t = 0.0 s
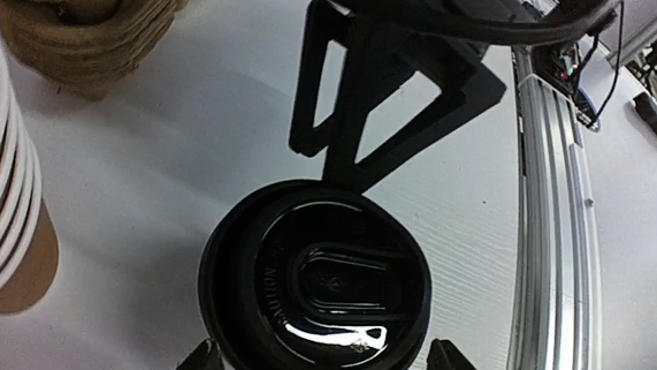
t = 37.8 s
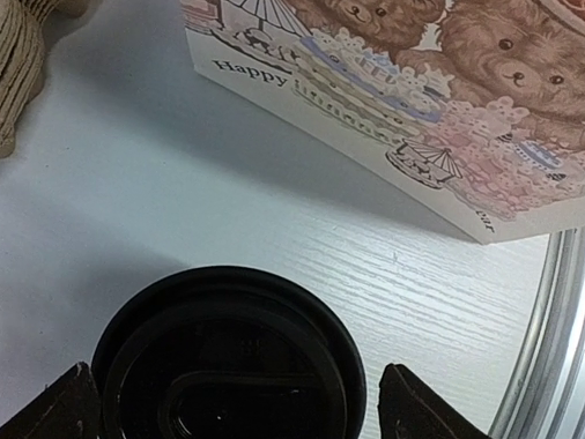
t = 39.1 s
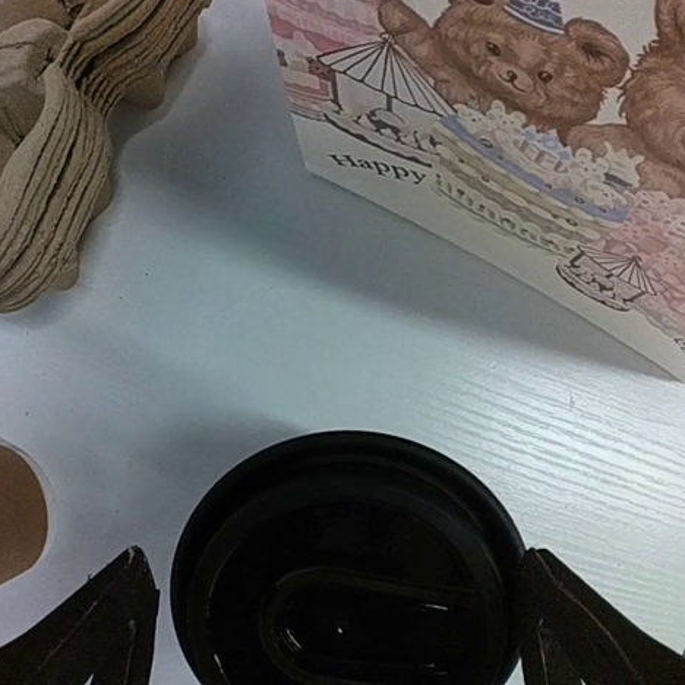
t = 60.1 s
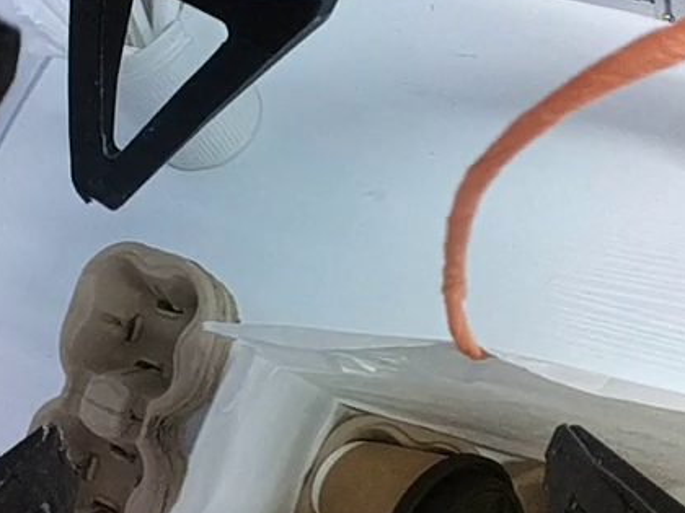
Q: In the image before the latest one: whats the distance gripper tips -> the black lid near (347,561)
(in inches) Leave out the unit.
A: 0.2
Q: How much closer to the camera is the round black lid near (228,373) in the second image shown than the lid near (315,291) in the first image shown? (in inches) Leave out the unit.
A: 1.3
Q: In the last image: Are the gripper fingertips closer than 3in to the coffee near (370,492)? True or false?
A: false
